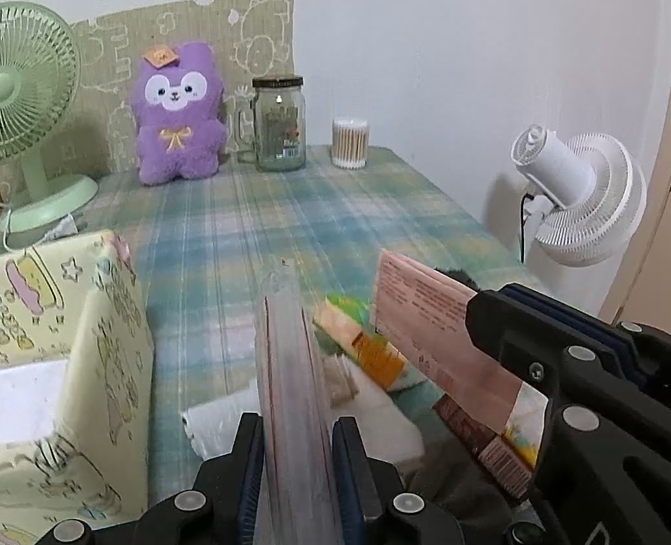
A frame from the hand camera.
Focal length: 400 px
please estimate depth for the white fan at x=580, y=193
(in meters) Round it.
=> 0.65
The white roll at x=212, y=421 is how far from the camera in meters? Round it.
=> 0.19
Could you estimate how far the cotton-swab tub at x=350, y=143 is from the camera in meters? Round it.
=> 0.58
Of the two, the purple plush at x=177, y=116 and the green desk fan at x=5, y=97, which is closest to the camera?
=> green desk fan
what is distance of the point at x=537, y=182 to the camera
(in meters) Round it.
=> 0.67
Can you tell me whether the point at x=103, y=340 or the point at x=374, y=27 is closer to the camera?
=> point at x=103, y=340
Depth to the point at x=456, y=6, please. (in meters) Round it.
=> 0.61
Distance of the point at x=221, y=196 from the lens in meters? Round it.
=> 0.50
